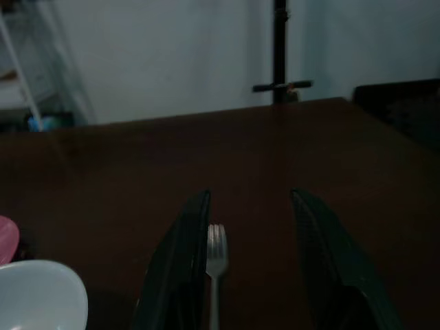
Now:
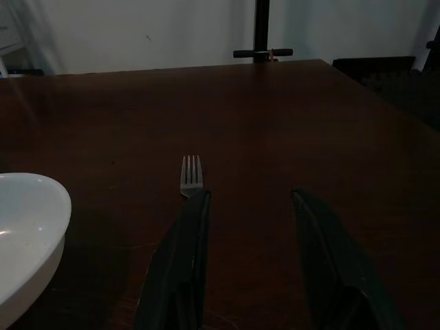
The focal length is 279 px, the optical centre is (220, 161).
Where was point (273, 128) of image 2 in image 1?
[299, 182]
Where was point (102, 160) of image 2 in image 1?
[121, 226]
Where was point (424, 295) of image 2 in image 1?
out of view
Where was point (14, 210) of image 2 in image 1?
[27, 301]
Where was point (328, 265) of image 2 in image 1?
on the gripper
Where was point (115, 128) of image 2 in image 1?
[136, 185]
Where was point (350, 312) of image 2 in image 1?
on the gripper
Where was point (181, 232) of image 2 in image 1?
on the gripper
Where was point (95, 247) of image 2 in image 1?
out of view
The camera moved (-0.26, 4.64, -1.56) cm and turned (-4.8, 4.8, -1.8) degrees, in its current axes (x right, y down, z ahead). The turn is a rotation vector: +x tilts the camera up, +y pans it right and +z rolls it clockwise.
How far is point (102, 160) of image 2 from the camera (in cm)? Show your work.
Same point in image 1: (121, 226)
Lens distortion: small
With the camera's turn undone = (121, 226) rotated by (4.8, -4.8, 1.8) degrees = (94, 200)
Disparity in y = 200 − 160 = 40 px
Pixels from centre = 200 − 161 = 39 px
Depth = (focal length × move down − pixels from centre × move ahead) / disparity = (279 × 4.64 − 39 × (-1.56)) / 40 = (1294.56 − (-60.84)) / 40 = 1355.4 / 40 = 33.9 cm
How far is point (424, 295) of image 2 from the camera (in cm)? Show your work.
Same point in image 1: out of view, so can't triangulate
Estimated depth ≈ 18.0 cm
